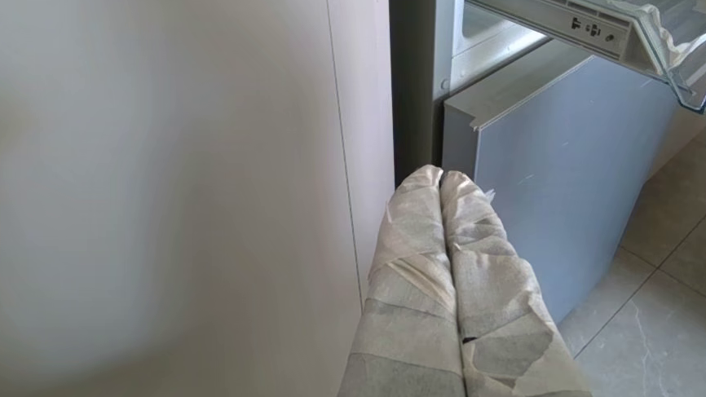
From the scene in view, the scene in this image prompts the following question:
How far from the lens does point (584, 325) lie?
1.243m

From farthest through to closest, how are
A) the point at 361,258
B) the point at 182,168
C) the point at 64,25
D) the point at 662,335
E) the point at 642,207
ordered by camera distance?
1. the point at 642,207
2. the point at 662,335
3. the point at 361,258
4. the point at 182,168
5. the point at 64,25

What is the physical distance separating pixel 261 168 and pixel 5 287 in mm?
205

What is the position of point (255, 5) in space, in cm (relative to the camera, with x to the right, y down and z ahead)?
(-7.0, -13.9, 39.8)

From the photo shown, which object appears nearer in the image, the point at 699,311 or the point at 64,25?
the point at 64,25

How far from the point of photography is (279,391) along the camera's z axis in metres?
0.701

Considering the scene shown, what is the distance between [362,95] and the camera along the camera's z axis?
1.711 feet

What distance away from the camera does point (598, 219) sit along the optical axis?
3.215 feet

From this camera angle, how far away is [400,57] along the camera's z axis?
0.551 meters

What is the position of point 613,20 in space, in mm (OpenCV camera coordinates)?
(220, -150, 445)

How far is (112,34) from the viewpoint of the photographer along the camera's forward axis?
0.345 meters

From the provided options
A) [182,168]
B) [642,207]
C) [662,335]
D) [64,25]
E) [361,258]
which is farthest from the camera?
[642,207]

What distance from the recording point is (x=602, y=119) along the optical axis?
735 millimetres

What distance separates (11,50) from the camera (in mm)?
315

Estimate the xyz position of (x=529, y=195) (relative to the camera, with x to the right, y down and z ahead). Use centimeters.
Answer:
(23.1, -0.5, 69.4)

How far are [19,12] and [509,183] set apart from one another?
0.498m

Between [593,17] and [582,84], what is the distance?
19.0cm

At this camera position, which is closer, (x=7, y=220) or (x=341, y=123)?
(x=7, y=220)

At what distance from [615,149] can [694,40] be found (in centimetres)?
39.3

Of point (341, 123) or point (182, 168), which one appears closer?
point (182, 168)

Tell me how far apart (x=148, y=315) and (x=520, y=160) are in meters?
0.426

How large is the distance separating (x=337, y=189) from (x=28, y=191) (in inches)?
11.03

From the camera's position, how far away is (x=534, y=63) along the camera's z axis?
61.5 centimetres
